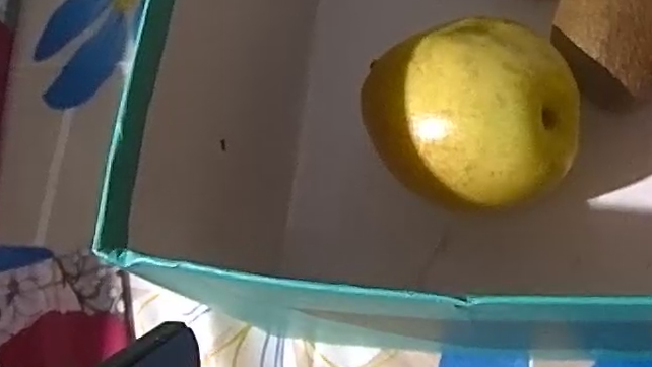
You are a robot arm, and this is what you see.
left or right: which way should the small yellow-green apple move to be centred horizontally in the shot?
left
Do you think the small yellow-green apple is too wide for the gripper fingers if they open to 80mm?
no
